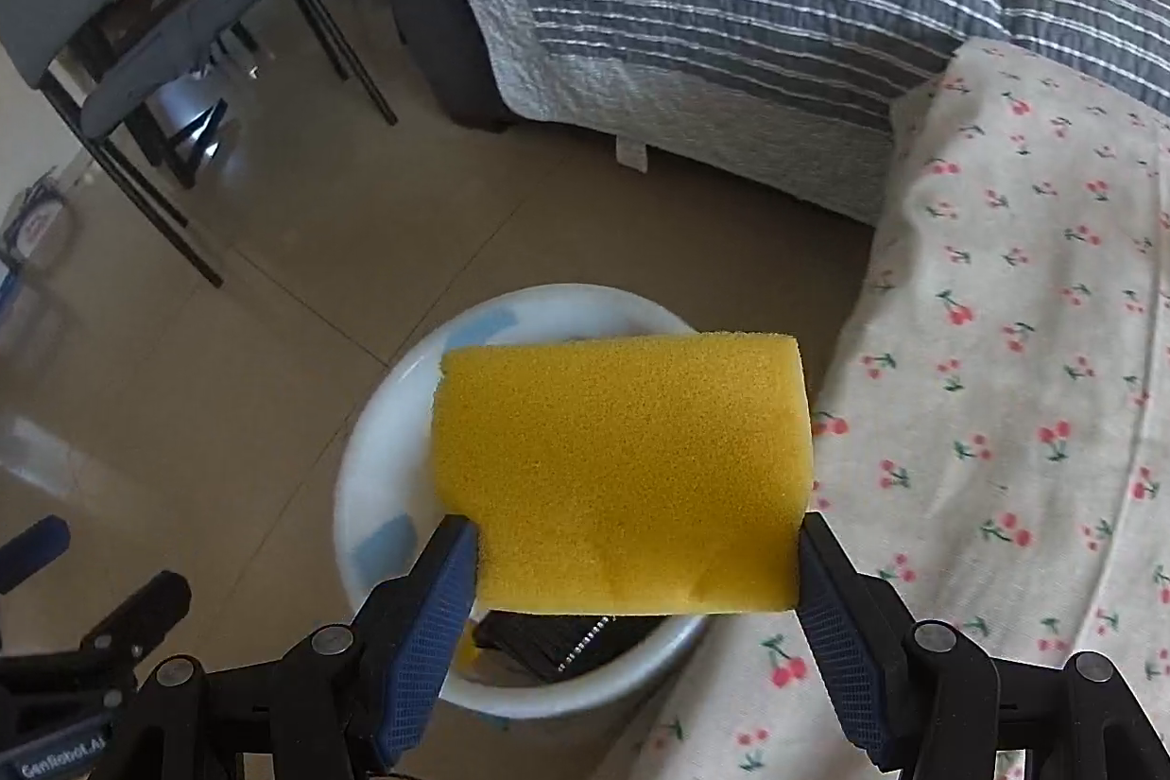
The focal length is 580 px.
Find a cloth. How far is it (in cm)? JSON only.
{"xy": [1055, 562], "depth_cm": 15.2}
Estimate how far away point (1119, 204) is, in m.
0.207
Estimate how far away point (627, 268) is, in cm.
65.4
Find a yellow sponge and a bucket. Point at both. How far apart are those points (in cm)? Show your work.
Yellow sponge: at (620, 467), depth ≈ 11.3 cm
Bucket: at (374, 467), depth ≈ 25.6 cm
Gap in the image plane ≈ 12.4 cm
Depth gap = 25.6 - 11.3 = 14.3 cm
Distance = sqrt(gap in the image plane^2 + depth gap^2) = sqrt(12.4^2 + 14.3^2) = 18.9 cm
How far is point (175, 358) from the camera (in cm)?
78.3
